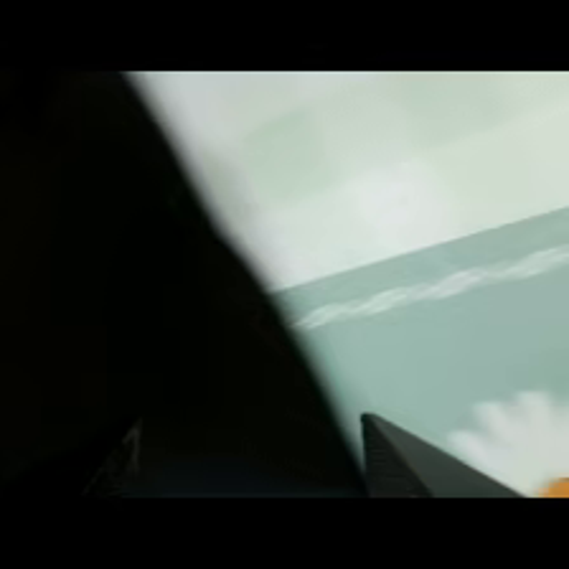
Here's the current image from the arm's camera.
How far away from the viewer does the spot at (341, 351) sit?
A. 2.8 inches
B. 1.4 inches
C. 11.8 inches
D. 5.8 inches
C
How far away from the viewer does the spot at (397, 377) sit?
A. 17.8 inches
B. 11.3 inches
B
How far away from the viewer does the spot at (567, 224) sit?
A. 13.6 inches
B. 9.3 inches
B
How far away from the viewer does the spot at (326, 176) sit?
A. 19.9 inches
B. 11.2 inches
B
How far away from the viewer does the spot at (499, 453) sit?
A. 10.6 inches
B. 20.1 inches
A
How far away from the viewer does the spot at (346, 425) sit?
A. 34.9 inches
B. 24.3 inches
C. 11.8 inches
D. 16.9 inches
C
